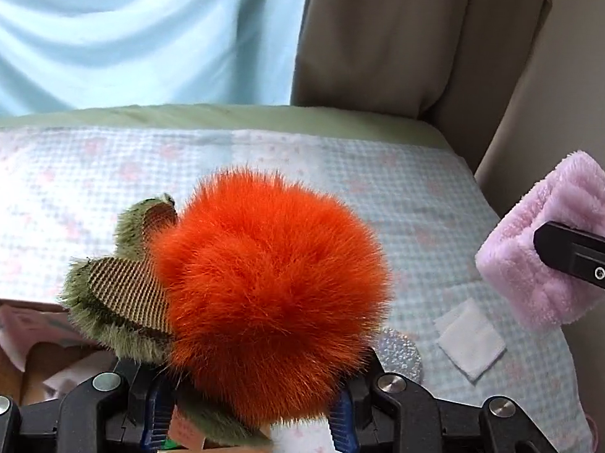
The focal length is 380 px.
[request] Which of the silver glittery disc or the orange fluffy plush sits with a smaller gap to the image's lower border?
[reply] The silver glittery disc.
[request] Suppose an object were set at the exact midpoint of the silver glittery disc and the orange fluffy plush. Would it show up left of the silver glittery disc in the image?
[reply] Yes.
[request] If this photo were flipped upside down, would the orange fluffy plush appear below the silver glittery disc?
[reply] Yes.
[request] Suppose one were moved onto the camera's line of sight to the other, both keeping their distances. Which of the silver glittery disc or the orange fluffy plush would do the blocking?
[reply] The orange fluffy plush.
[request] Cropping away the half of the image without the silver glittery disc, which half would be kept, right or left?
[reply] Right.
